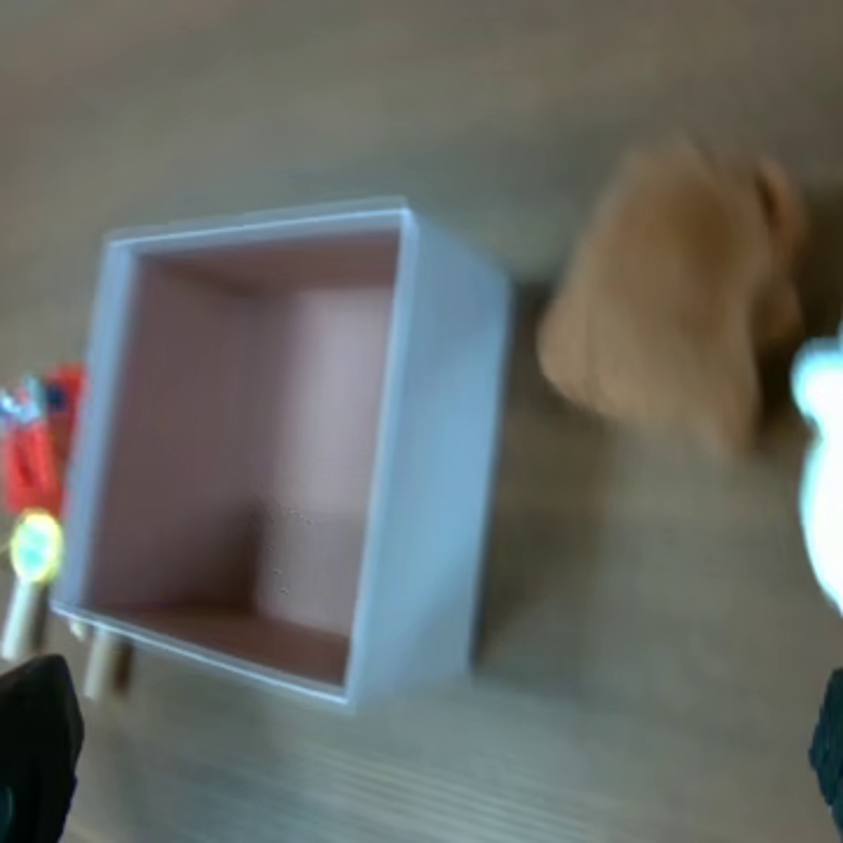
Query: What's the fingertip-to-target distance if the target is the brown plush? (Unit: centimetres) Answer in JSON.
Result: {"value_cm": 19.1}
